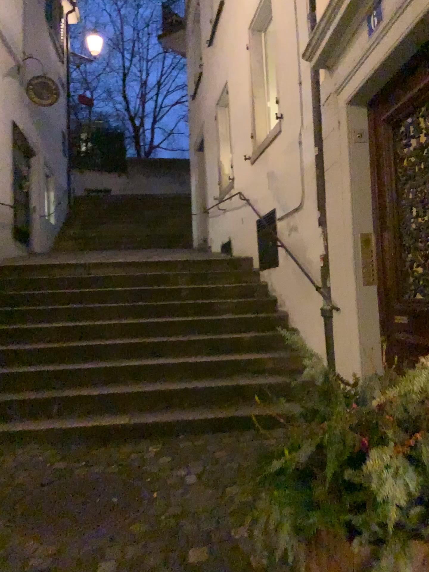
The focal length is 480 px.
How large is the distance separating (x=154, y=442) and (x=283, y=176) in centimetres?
275

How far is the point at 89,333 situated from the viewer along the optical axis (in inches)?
183

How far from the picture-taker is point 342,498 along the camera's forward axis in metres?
1.18

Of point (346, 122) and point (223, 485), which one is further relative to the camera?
point (346, 122)

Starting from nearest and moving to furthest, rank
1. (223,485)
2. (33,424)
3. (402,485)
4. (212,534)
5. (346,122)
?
(402,485) → (212,534) → (223,485) → (346,122) → (33,424)

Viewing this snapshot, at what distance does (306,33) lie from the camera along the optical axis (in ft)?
12.3

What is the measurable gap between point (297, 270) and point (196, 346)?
1160 mm

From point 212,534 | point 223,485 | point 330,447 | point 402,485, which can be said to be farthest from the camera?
point 223,485

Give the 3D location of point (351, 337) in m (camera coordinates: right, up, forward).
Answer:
(0.87, -0.36, 3.01)

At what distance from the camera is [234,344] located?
4.42 metres

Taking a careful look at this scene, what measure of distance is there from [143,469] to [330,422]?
1981mm

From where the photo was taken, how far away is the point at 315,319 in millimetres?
3854

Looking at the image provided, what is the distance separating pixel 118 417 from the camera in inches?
140

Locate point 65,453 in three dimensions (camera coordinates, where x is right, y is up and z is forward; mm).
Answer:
(-973, -1137, 3113)

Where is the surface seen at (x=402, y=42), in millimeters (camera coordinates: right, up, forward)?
(924, 1163, 2332)

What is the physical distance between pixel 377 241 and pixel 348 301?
42 cm

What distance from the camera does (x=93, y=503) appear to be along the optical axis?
2520mm

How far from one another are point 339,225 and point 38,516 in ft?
7.88

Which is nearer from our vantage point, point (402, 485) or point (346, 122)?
point (402, 485)

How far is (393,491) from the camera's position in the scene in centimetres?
100

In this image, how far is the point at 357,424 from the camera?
123 centimetres

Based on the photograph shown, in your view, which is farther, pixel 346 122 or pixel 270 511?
pixel 346 122

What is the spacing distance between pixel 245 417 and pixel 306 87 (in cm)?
265
